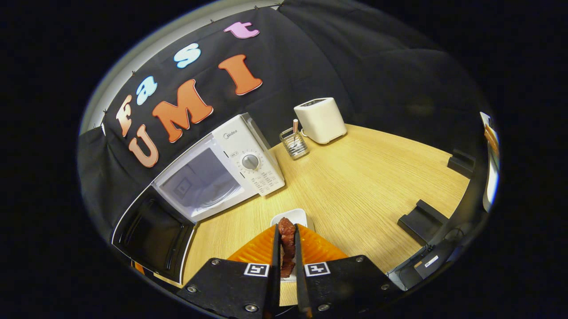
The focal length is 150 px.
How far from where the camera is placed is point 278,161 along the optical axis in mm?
581

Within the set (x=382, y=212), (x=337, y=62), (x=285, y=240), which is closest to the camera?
(x=285, y=240)

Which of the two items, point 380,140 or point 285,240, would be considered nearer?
point 285,240

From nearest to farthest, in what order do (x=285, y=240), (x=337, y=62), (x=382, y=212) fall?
(x=285, y=240)
(x=382, y=212)
(x=337, y=62)

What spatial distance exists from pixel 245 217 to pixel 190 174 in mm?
400

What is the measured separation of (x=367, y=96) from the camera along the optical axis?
2.046 feet

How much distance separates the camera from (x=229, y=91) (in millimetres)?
627

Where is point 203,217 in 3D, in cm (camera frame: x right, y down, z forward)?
(-30.1, 22.8, 42.3)

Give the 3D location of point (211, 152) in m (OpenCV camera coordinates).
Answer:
(-0.207, -0.033, 0.353)

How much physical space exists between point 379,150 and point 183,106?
0.929 metres

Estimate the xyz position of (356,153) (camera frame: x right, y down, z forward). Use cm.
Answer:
(20.0, -2.9, 36.3)

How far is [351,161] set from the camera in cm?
35.1

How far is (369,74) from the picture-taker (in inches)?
19.75

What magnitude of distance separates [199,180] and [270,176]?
0.440 meters

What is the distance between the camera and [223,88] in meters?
0.612

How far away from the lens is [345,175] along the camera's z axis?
0.320 m

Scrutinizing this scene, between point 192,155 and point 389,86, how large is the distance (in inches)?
34.84

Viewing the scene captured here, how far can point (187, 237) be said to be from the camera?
34.0 cm

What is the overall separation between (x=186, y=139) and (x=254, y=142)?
2.043 feet

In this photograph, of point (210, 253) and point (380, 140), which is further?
point (380, 140)

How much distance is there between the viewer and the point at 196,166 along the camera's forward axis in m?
0.558

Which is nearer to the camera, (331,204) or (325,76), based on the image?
(331,204)

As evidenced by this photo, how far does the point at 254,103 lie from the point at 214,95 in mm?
233
